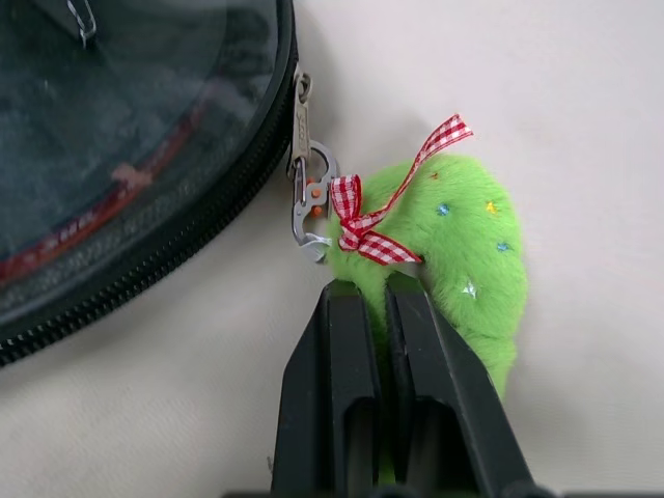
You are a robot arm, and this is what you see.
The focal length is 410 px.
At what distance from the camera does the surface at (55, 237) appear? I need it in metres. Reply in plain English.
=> Looks like 0.085 m.
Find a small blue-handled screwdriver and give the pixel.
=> I can't answer that: there isn't a small blue-handled screwdriver in the photo.
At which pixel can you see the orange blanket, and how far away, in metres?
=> I can't spot any orange blanket.
